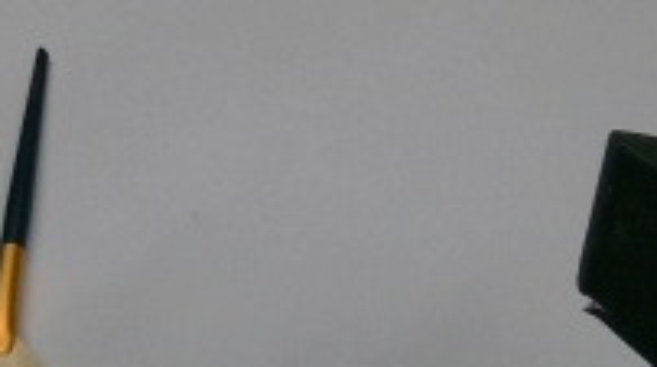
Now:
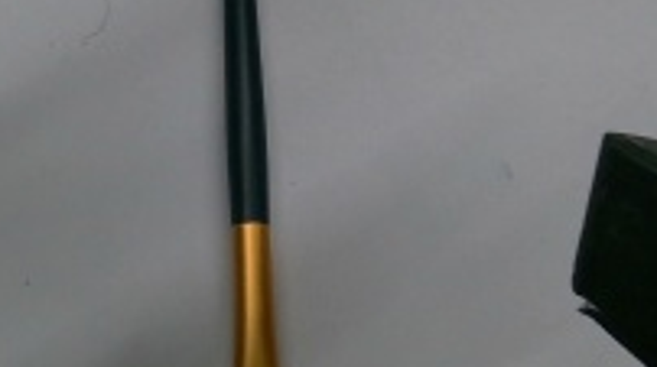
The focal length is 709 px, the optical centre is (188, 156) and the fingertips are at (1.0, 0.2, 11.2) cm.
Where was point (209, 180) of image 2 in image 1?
out of view
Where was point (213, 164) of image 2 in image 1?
out of view
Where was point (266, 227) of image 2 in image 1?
[21, 247]
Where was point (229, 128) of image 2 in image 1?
[9, 196]
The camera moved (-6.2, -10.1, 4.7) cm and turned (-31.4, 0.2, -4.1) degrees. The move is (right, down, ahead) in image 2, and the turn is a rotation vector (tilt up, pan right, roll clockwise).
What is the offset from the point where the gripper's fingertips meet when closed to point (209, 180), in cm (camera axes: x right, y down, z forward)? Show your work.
Match in image 1: out of view, so can't triangulate
Estimated depth ~ 14.7 cm
Right of the camera = (x - centre x) * depth / focal length = (209 - 188) * 14.7 / 709 = 0.4 cm
Down from the camera = (y - centre y) * depth / focal length = (180 - 156) * 14.7 / 709 = 0.5 cm
Offset = (right, down, depth) - fingertips = (0.4, 0.5, 14.7) - (1.0, 0.2, 11.2) = (-0.6, 0.3, 3.5) cm
Between the fingers? no
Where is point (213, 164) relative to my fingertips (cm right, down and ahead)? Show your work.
Match in image 1: out of view, so can't triangulate
Estimated depth ~ 14.8 cm
Right of the camera = (x - centre x) * depth / focal length = (213 - 188) * 14.8 / 709 = 0.5 cm
Down from the camera = (y - centre y) * depth / focal length = (164 - 156) * 14.8 / 709 = 0.2 cm
Offset = (right, down, depth) - fingertips = (0.5, 0.2, 14.8) - (1.0, 0.2, 11.2) = (-0.5, 0.0, 3.6) cm
Between the fingers? no
